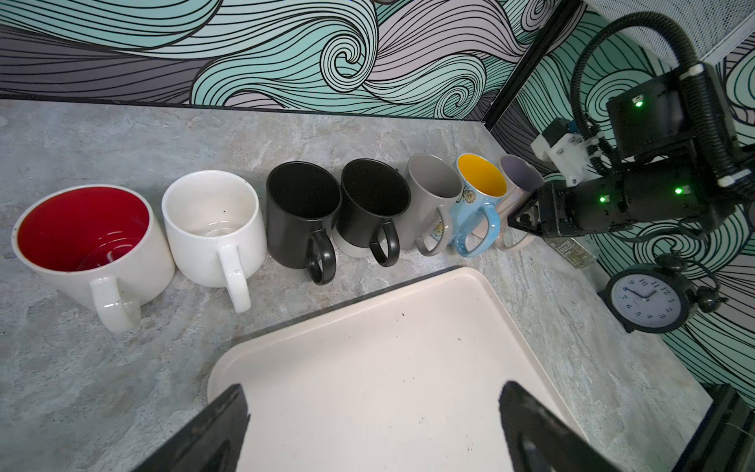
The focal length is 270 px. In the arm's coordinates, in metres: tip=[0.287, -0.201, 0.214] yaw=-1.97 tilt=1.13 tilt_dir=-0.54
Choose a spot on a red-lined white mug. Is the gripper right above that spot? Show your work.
Red-lined white mug: at (87, 236)
Spot straight below the gripper: (307, 435)
Offset right in the image ≈ -0.228 m
Offset up in the image ≈ 0.140 m
Image right, in the arm's axes = (cos(yaw), sin(yaw)) = (cos(-1.97), sin(-1.97)) = (-0.389, -0.921)
Image up, in the arm's axes = (-sin(yaw), cos(yaw)) = (0.921, -0.389)
Move = offset right × image right + offset up × image up = -0.228 × (-0.389, -0.921) + 0.140 × (0.921, -0.389) = (0.218, 0.156) m
Goal = tip + move = (0.287, -0.201) + (0.218, 0.156) = (0.505, -0.045) m
Distance to move = √(0.218² + 0.156²) = 0.268 m
Lined up (within 0.02 m)? 0.268 ≥ 0.02, so no
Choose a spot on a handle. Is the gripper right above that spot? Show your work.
Handle: at (237, 286)
Spot straight below the gripper: (307, 435)
Offset right in the image ≈ -0.084 m
Offset up in the image ≈ 0.101 m
Image right, in the arm's axes = (cos(yaw), sin(yaw)) = (cos(-1.97), sin(-1.97)) = (-0.389, -0.921)
Image up, in the arm's axes = (-sin(yaw), cos(yaw)) = (0.921, -0.389)
Move = offset right × image right + offset up × image up = -0.084 × (-0.389, -0.921) + 0.101 × (0.921, -0.389) = (0.126, 0.038) m
Goal = tip + move = (0.287, -0.201) + (0.126, 0.038) = (0.413, -0.163) m
Distance to move = √(0.126² + 0.038²) = 0.132 m
Lined up (within 0.02 m)? 0.132 ≥ 0.02, so no
